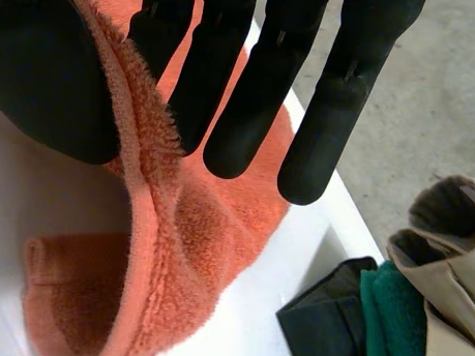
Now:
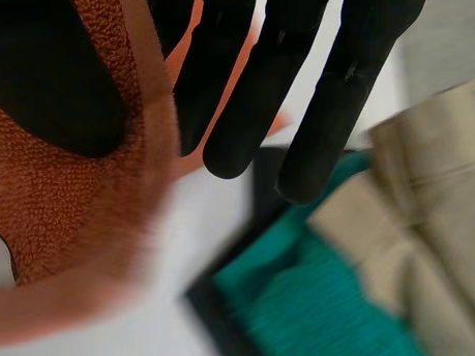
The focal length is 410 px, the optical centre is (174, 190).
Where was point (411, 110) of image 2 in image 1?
[468, 256]
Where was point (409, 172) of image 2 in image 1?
out of view
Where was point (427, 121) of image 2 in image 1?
out of view
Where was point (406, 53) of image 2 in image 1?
hidden
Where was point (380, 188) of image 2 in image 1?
[456, 341]
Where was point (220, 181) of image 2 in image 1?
out of view
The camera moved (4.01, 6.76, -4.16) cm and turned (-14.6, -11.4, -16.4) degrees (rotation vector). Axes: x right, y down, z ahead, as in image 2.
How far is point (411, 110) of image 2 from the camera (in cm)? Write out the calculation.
In image 1: (468, 256)
Lens distortion: small
Corrected for the turn = (468, 256) rotated by (14.6, 11.4, 16.4) degrees = (576, 259)
Shift in x = 576 - 411 = 165 px
Pixels from centre = 576 - 174 = 402 px
Depth = (focal length * move right - pixels from centre * move ahead) / shift = (410 * 4.01 - 402 * (-4.16)) / 165 = (1644.1 - (-1672.32)) / 165 = 3316.42 / 165 = 20.1 cm
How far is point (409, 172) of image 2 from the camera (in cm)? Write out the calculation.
In image 1: out of view, so can't triangulate
Estimated depth: about 21.2 cm
